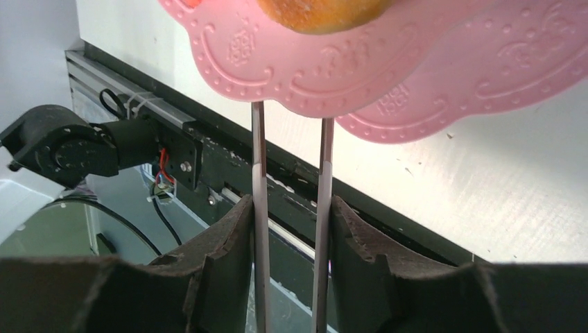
Prompt: the point at x=497, y=215 further from lens than the point at x=338, y=38
Yes or no?
Response: yes

Prompt: What distance separates the point at x=305, y=64 from the camera (centimeters)? Just the number.
Response: 12.3

Prompt: Can you tell me whether the point at x=334, y=264 or the point at x=504, y=125 is closer to the camera?
Response: point at x=334, y=264

Prompt: Depth to the point at x=543, y=162, please. [centimeters] Just the number.
Response: 16.9

Prompt: What's the depth to the point at x=224, y=293 (centimeters)? Just the number.
Response: 7.4

Prompt: Please determine how far apart the point at x=338, y=38 and the point at x=305, y=64 are. [centimeters] Just the number.
Response: 1.8

